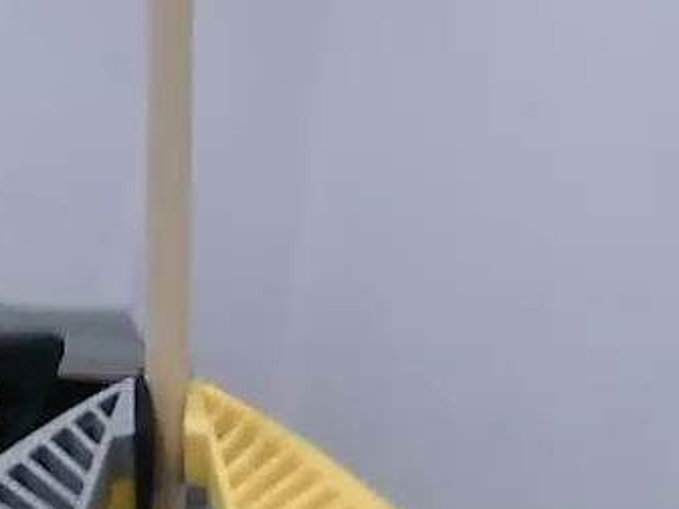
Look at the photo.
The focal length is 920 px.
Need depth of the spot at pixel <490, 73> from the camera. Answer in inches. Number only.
56.0
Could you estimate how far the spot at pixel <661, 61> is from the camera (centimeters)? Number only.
118.7
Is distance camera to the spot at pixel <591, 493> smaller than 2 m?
Yep.
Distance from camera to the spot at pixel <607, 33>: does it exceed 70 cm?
Yep.
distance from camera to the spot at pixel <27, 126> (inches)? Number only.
79.8
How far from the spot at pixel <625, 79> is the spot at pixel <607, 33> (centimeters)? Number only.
7.7
